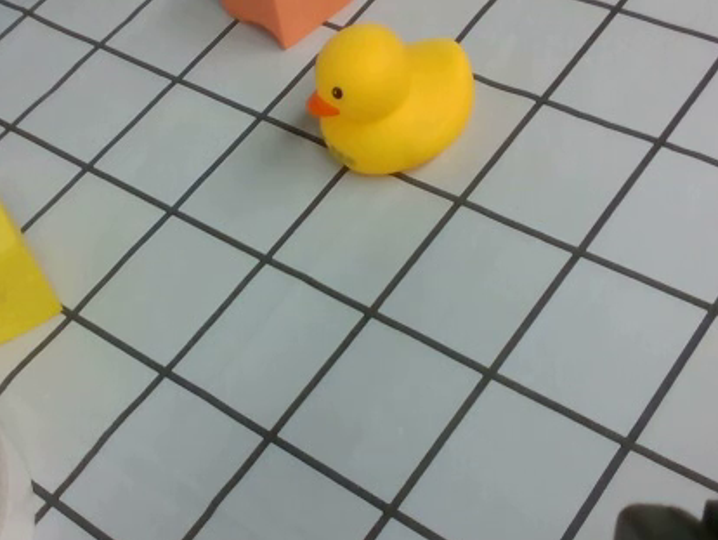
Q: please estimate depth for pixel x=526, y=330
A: 11.7 inches
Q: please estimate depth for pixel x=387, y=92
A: 12.5 inches
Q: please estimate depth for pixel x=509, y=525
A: 10.3 inches
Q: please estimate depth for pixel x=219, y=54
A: 15.4 inches
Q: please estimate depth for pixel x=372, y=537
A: 10.4 inches
